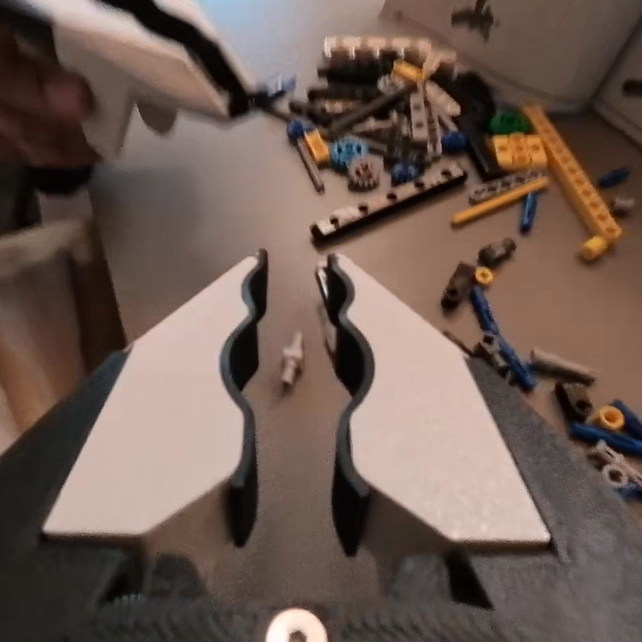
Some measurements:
By how much does the camera's distance to the point at (309, 70) exceed its distance to the point at (416, 241)?
(A) 0.26 m
(B) 0.08 m
(C) 0.18 m
(D) 0.12 m
B
Could you estimate how far the point at (165, 98) is from the camera?
(A) 0.24 m
(B) 0.17 m
B
What's the camera's distance to the point at (296, 551)?
(A) 0.17 m
(B) 0.11 m
A
Which one is more in the foreground, the point at (456, 78) or the point at (429, 265)?
(A) the point at (456, 78)
(B) the point at (429, 265)
B
